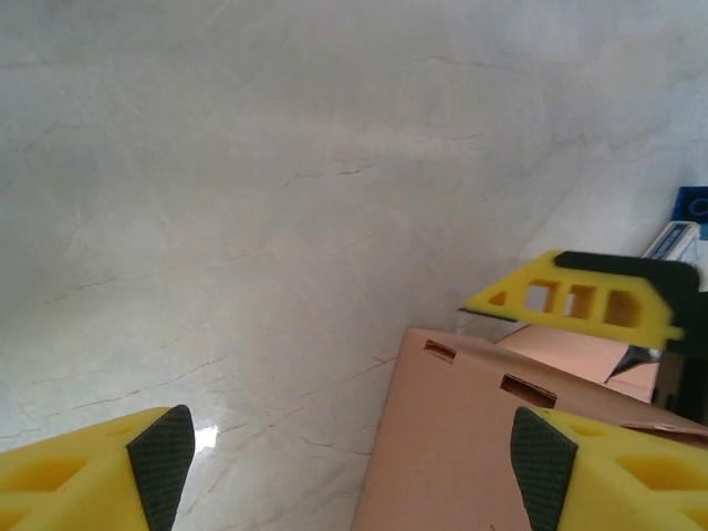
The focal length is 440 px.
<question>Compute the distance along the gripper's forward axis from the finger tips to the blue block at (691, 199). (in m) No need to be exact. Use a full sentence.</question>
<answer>The approach-axis offset between the TCP and the blue block at (691, 199) is 0.26 m.</answer>
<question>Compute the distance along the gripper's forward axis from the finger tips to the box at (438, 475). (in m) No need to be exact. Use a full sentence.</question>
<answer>The approach-axis offset between the TCP and the box at (438, 475) is 0.03 m.</answer>
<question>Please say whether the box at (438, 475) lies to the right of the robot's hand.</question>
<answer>yes</answer>
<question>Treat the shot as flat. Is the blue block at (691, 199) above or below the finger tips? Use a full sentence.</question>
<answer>The blue block at (691, 199) appears above the finger tips in the shot.</answer>
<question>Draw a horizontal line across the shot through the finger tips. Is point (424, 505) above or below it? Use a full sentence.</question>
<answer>Point (424, 505) appears below the finger tips in the shot.</answer>
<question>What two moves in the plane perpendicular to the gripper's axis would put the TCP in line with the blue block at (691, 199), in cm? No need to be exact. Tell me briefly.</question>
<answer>You'd move 27 cm to the right and 3 cm down.</answer>
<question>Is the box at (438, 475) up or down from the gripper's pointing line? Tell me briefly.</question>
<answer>Move the gripper down.</answer>
